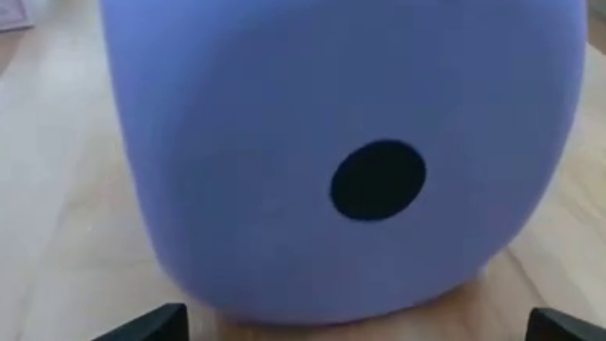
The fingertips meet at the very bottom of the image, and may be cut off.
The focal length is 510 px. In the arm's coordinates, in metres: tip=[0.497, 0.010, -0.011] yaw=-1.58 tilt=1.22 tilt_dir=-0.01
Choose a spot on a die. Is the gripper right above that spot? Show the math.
Die: pixel (344, 128)
Going straight down, the gripper lands at: (362, 325)
Gap right in the picture ≈ -0.006 m
Gap up in the picture ≈ -0.005 m, after correcting for the viewing angle (in raw pixels, the point is above the landing spot)
Picture right, in the arm's axes = (cos(yaw), sin(yaw)) = (cos(-1.58), sin(-1.58)) = (-0.009, -1.000)
Picture up, in the arm's axes = (-sin(yaw), cos(yaw)) = (1.000, -0.009)
Move = gap right × picture right + gap up × picture up = -0.006 × (-0.009, -1.000) + (-0.005) × (1.000, -0.009) = (-0.005, 0.006) m
Goal = tip + move = (0.497, 0.010) + (-0.005, 0.006) = (0.492, 0.016) m
Length of the move = √((-0.005)² + 0.006²) = 0.008 m
Lined up (within 0.02 m)? 0.008 < 0.02, so yes
